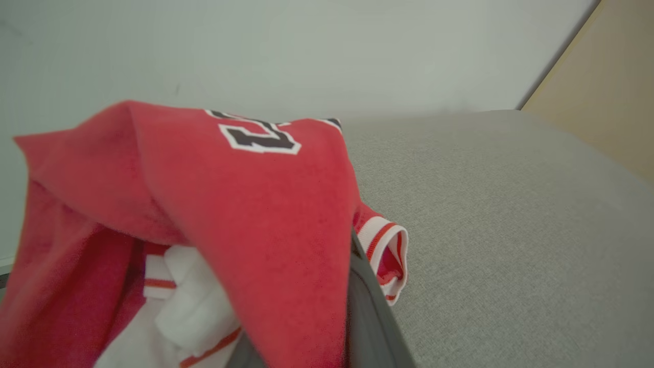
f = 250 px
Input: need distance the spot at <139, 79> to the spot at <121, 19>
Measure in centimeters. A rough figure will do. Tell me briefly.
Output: distance from the spot at <139, 79> to the spot at <121, 19> is roughly 7 cm
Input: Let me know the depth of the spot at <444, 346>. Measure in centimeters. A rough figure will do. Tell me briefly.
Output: The spot at <444, 346> has a depth from the camera of 17 cm.
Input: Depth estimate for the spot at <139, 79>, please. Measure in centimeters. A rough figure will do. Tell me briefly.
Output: The spot at <139, 79> sits 33 cm from the camera.
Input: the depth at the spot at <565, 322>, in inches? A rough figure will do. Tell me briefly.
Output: The distance between the lens and the spot at <565, 322> is 8 in.
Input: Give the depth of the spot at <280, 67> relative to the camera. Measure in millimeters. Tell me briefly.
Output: The spot at <280, 67> has a depth from the camera of 404 mm.
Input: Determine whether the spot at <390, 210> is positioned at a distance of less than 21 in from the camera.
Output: yes
